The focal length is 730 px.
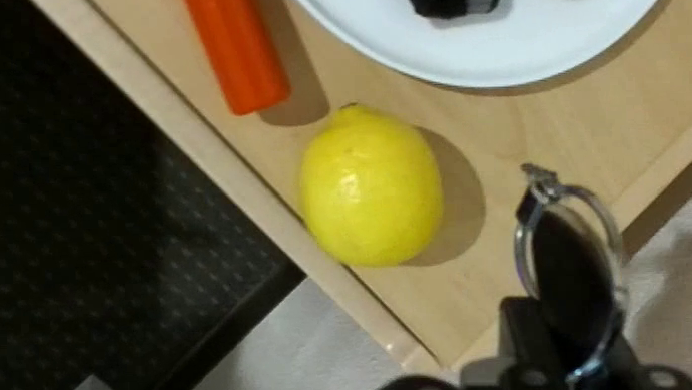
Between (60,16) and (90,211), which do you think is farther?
(90,211)

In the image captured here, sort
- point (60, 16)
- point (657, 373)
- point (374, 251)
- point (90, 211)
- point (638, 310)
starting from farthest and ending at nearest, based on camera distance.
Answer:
point (90, 211) > point (638, 310) > point (60, 16) > point (374, 251) > point (657, 373)

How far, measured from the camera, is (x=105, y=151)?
3.533 feet

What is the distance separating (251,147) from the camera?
0.370 meters

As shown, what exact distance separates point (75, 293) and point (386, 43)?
859 millimetres

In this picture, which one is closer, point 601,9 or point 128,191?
point 601,9

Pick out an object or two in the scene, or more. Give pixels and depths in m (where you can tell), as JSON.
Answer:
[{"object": "orange screwdriver", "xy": [229, 19], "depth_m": 0.327}, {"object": "lemon", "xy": [372, 187], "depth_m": 0.324}, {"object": "keys", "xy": [569, 274]}]

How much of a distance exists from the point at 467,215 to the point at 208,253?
0.781 metres

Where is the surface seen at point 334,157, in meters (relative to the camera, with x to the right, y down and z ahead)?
(-0.004, -0.016, 0.329)

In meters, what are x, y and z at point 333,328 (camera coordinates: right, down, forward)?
(-0.014, 0.159, 0.873)

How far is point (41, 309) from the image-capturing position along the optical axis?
3.555ft

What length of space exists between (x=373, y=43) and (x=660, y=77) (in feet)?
0.573

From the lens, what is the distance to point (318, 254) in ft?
1.343

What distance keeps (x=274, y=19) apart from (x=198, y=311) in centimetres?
84.1

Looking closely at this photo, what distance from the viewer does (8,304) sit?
107.2 cm

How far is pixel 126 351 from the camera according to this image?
1.122 metres

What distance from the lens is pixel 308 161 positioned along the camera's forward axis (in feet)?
1.112

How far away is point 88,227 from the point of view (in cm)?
108.5
